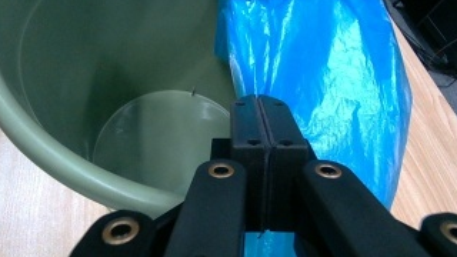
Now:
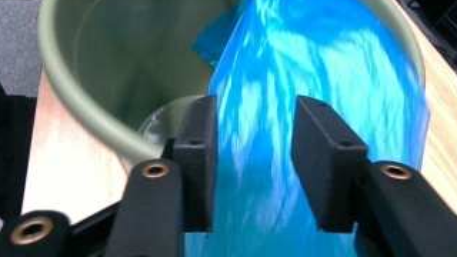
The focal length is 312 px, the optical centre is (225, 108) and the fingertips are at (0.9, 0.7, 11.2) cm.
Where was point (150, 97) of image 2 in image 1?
[116, 92]
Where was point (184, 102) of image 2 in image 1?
[154, 97]
